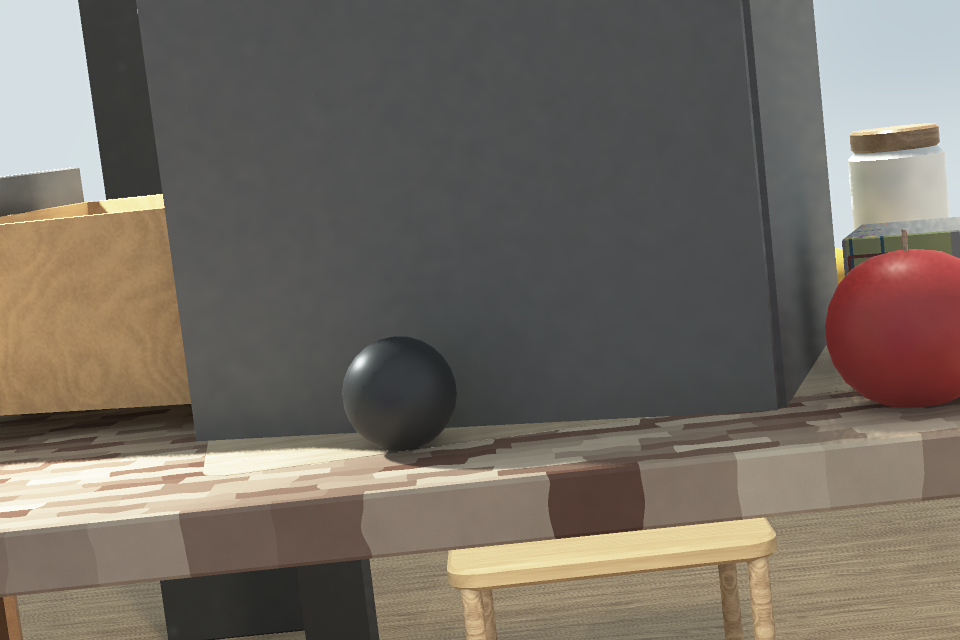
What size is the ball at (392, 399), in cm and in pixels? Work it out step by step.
Real span: about 5.6 cm
Edge pixels: (359, 434), (439, 353)
Span in pixels = sqrt((439 - 359)^2 + (434 - 353)^2) = 114 px
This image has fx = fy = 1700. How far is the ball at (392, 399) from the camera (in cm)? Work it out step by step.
Depth = focal length * real span / span in pixels = 1700 * 5.6 / 114 = 83.5 cm
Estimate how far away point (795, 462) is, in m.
0.753
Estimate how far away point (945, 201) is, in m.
1.205
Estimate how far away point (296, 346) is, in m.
0.915
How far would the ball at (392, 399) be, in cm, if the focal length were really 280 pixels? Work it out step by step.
Depth = focal length * real span / span in pixels = 280 * 5.6 / 114 = 13.8 cm
